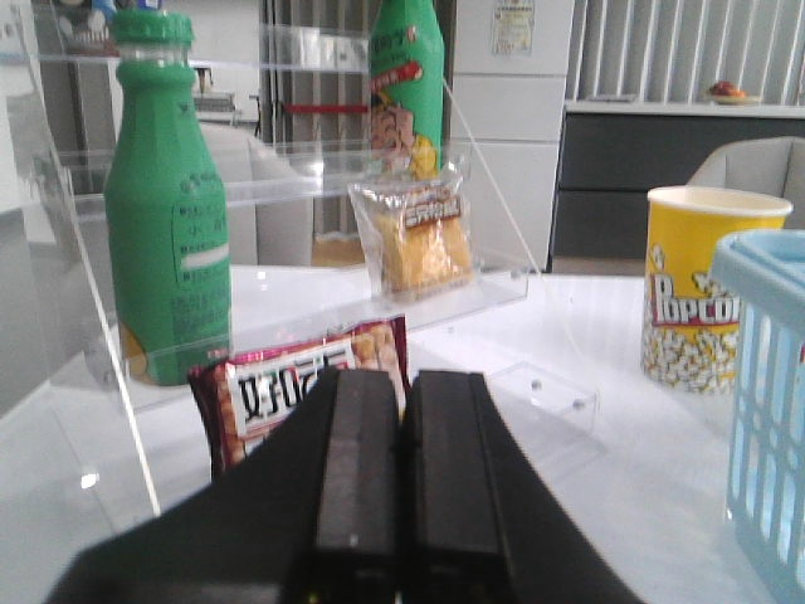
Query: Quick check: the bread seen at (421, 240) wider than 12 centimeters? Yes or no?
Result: no
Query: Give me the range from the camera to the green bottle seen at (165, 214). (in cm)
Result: Approximately 33.6 centimeters.
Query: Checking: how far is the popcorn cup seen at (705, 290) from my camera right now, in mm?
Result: The depth is 554 millimeters.
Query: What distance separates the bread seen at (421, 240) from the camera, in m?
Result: Looks like 0.492 meters.
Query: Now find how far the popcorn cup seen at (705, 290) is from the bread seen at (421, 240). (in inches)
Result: Roughly 10.4 inches in a straight line.
